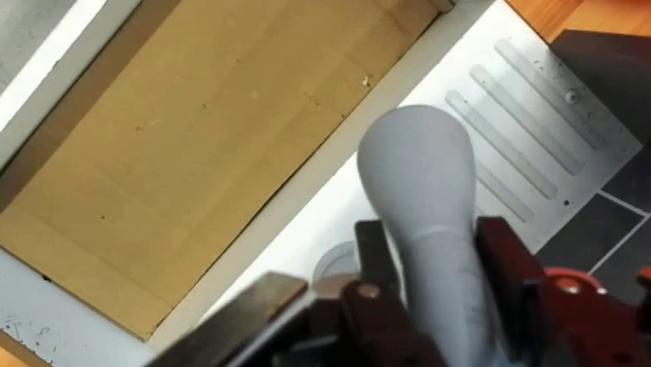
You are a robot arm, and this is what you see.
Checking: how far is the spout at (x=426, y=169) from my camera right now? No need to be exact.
17 centimetres
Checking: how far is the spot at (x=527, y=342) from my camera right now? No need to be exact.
10 centimetres
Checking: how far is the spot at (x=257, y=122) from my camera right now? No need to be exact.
44 centimetres
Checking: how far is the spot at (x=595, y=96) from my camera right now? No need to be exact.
34 centimetres
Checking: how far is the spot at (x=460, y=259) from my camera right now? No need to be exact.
14 centimetres
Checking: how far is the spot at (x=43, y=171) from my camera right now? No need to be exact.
43 centimetres
